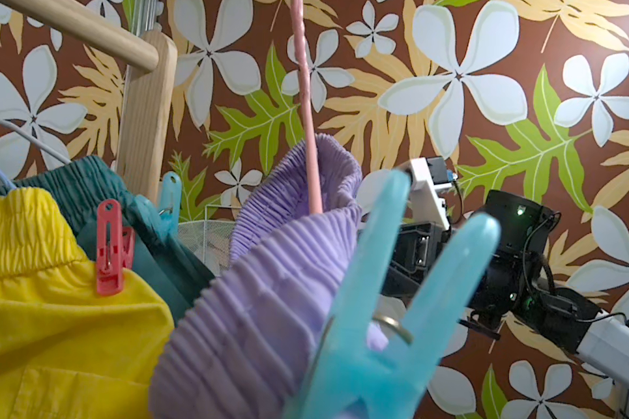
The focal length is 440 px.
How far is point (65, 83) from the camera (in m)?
0.770
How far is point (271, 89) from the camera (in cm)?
87.3
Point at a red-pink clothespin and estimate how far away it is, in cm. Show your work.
Pixel: (115, 240)
Opposite edges: (113, 293), (116, 199)
Size in the image = √((116 − 113)² + (293 − 199)²) = 94 px
Actual size ≈ 5.2 cm
Depth = focal length × actual size / size in the image = 440 × 5.2 / 94 = 24.3 cm
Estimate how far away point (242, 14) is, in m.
0.883
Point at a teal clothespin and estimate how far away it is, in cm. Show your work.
Pixel: (172, 186)
Opposite edges: (167, 237), (171, 171)
Size in the image = √((171 − 167)² + (237 − 171)²) = 66 px
Actual size ≈ 4.1 cm
Depth = focal length × actual size / size in the image = 440 × 4.1 / 66 = 27.3 cm
